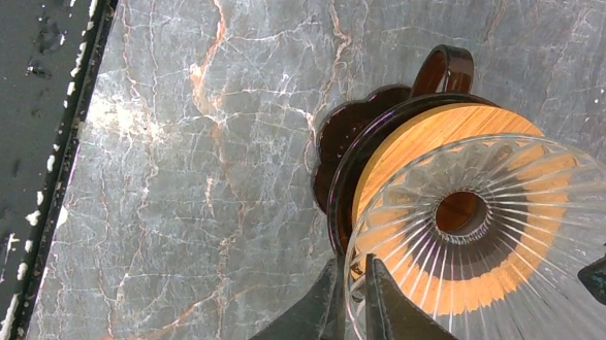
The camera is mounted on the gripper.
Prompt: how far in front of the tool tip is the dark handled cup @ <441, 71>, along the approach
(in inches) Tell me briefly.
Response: 4 in ahead.

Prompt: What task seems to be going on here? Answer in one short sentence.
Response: A clear coffee dripper seems to be being placed on or lifted off a dark cup.

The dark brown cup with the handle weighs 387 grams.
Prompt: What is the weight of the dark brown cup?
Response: 387 grams

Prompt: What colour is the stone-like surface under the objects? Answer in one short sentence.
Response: The surface is grey with lighter and pinkish-brown veins.

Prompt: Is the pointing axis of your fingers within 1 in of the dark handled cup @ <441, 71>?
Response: Nope

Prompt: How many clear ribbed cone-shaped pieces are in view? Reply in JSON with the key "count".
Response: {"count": 1}

